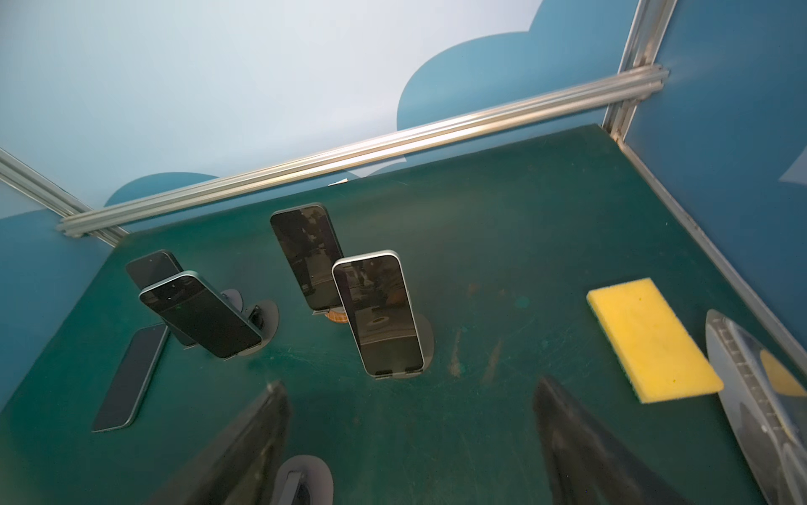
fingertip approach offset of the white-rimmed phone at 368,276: 0.175 meters.
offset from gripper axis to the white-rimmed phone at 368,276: Left: 0.035 meters / down: 0.079 meters.
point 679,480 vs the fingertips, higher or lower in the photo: Lower.
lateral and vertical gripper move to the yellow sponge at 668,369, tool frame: Right: 0.268 meters / down: 0.159 meters.
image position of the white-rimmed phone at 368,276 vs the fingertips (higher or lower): Higher.
